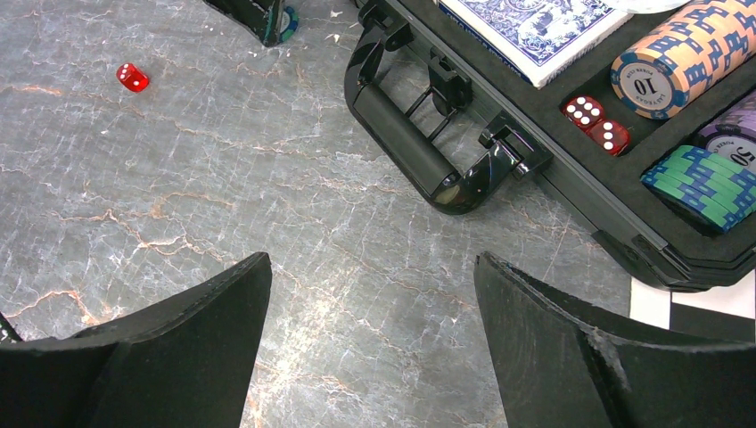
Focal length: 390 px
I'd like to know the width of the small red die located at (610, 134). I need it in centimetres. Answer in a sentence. It measures about 1.8 centimeters.
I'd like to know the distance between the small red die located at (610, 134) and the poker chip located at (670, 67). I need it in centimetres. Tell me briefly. 3.6 centimeters
